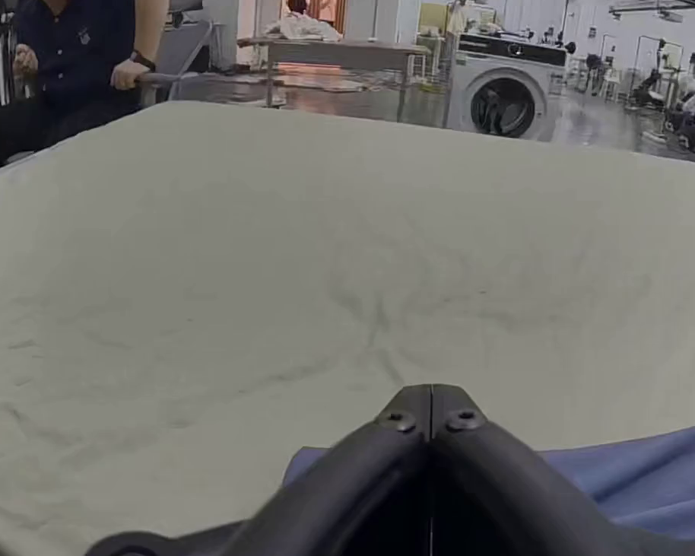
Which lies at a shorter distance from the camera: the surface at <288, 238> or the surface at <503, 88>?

surface at <288, 238>

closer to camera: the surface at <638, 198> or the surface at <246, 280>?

surface at <246, 280>

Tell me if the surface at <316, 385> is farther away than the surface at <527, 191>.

nope

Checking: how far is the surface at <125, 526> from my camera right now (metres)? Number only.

0.224

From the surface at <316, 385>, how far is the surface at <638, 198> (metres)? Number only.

0.767

